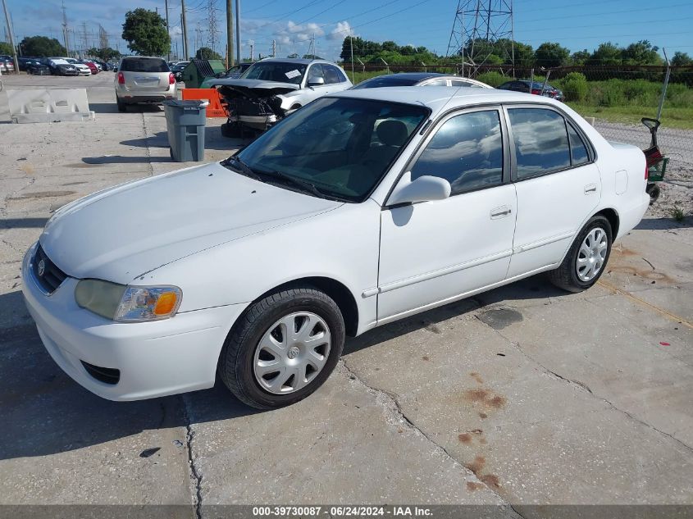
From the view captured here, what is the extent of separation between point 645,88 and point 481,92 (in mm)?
27994

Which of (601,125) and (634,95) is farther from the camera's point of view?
(634,95)

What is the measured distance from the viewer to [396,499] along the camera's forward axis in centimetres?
257

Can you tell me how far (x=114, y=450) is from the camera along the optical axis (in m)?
2.81

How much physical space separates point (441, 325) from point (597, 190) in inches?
65.6

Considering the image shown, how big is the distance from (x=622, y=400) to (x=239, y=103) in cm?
969

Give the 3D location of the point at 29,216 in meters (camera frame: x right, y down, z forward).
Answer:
(-3.53, -0.48, 6.40)

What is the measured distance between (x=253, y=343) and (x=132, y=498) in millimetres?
860

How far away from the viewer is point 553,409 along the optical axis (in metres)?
3.30

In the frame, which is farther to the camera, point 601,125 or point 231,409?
point 601,125

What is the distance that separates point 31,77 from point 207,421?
48944 millimetres

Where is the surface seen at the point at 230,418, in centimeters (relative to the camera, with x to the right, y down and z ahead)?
(-62, 85, 309)

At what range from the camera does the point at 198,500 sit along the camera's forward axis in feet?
8.28

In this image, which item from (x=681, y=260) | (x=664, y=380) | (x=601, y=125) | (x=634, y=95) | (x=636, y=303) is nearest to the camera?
(x=664, y=380)

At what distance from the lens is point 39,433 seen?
290 cm

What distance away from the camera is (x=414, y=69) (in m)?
31.0

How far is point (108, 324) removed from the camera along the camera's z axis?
261 centimetres

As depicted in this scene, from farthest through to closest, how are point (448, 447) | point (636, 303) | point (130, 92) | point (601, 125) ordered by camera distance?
point (601, 125)
point (130, 92)
point (636, 303)
point (448, 447)

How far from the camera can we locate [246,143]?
12.4 meters

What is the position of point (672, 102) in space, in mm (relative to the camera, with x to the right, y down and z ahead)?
(14938, -7187, 26406)

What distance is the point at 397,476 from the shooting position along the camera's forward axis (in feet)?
8.90

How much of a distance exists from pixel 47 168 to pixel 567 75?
30477 millimetres

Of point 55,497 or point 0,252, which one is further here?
point 0,252
